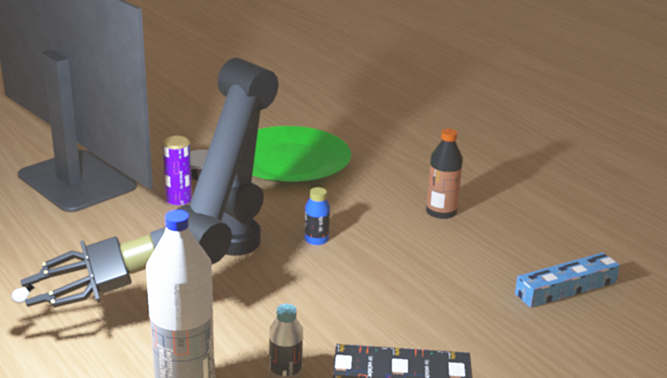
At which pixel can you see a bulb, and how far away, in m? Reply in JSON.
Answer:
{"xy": [22, 294], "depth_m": 1.468}

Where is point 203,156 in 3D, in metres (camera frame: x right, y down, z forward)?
(-0.276, -0.069, 2.036)

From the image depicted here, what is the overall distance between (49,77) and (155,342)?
2.415 feet

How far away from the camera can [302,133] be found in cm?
220.0

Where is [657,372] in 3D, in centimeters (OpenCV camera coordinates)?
(51.2, 29.0, 151.7)

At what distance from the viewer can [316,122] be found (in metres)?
2.29

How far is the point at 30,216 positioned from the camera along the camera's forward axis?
73.31 inches

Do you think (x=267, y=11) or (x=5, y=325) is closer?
(x=5, y=325)

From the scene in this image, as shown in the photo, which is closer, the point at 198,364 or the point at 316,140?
the point at 198,364

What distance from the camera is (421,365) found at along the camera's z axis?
1.41 m

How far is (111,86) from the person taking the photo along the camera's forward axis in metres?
1.75

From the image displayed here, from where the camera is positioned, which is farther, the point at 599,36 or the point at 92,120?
the point at 599,36

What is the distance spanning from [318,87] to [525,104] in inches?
20.69

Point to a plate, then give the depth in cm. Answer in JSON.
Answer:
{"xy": [298, 153], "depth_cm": 213.0}

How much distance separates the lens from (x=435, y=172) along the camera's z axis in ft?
6.14

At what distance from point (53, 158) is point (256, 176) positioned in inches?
17.22

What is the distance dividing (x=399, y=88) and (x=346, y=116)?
0.23 m

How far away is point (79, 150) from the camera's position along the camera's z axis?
6.875ft

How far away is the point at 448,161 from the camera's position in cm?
185.3
